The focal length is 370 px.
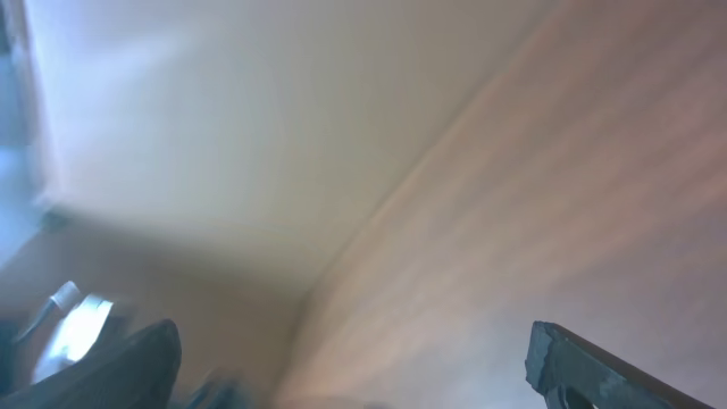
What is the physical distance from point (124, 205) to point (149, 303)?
0.275 metres

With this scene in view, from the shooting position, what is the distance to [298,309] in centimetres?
111.7

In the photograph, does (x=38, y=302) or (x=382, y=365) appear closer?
(x=382, y=365)

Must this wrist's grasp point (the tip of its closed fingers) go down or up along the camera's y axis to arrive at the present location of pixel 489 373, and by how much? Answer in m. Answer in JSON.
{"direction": "down", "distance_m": 0.106}

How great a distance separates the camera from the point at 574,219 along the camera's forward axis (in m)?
0.293

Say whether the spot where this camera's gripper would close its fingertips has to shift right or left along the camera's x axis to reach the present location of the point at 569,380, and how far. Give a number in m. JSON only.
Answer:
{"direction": "right", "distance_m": 0.046}

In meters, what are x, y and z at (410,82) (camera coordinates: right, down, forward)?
(0.084, -0.201, 0.611)

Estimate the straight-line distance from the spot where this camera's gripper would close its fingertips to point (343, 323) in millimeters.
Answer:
632

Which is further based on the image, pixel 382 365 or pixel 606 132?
pixel 382 365

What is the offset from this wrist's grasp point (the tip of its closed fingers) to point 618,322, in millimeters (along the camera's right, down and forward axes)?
(160, 38, 130)

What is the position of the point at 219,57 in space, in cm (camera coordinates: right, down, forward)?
(-24.4, -25.5, 63.9)

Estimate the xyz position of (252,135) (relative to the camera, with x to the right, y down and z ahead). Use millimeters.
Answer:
(-218, -138, 749)

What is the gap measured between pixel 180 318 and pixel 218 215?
0.306 meters

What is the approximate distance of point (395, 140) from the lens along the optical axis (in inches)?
27.48

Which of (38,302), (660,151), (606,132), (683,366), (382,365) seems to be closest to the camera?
(683,366)

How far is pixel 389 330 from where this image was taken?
50.6 centimetres

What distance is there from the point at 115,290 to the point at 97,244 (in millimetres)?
156

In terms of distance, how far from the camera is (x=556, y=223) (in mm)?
309

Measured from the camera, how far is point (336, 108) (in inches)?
26.40

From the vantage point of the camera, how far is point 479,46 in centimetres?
55.1

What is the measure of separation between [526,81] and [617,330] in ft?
1.101

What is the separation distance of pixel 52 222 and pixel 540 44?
1.250 m

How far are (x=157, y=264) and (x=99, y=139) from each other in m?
0.386

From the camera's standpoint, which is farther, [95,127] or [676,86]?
[95,127]

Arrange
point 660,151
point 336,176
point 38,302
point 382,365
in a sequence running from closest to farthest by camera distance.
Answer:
point 660,151
point 382,365
point 336,176
point 38,302

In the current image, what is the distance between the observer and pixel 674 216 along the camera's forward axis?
222 millimetres

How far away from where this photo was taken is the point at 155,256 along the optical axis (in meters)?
1.059
